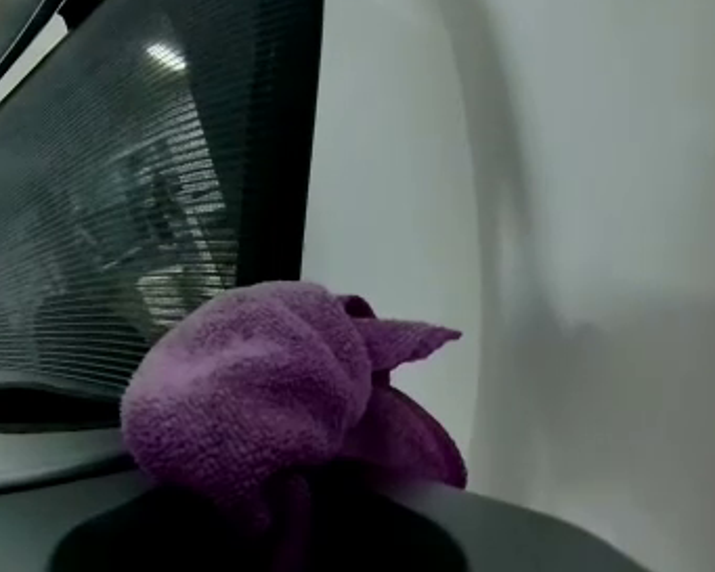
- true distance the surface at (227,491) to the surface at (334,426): 31 millimeters
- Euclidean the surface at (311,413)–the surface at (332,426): 7 millimeters
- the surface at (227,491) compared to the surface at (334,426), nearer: the surface at (227,491)
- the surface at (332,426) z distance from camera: 77 millimeters
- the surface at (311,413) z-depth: 75 millimeters
